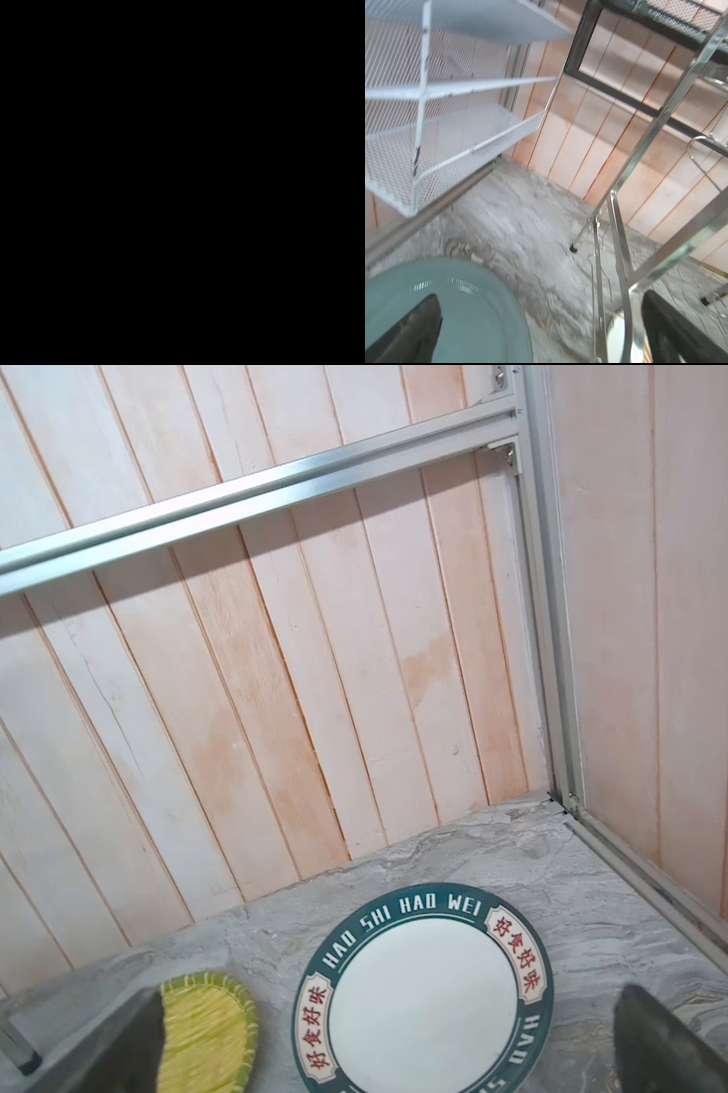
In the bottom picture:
Q: Along the gripper's forward direction, how far do the fingertips have left to the lettered plate seen at 423,1015?
A: 180 millimeters
Q: Along the gripper's forward direction, how far do the fingertips have left to the yellow woven plate seen at 200,1059?
A: 172 millimeters
Q: To point the jaws dead-on at the lettered plate seen at 423,1015, how much should they move horizontally and vertically in the gripper's own frame?
A: 23 millimeters to the right / 253 millimeters down
Q: Side of the yellow woven plate seen at 200,1059 with respect to the end effector: left or right?
A: left
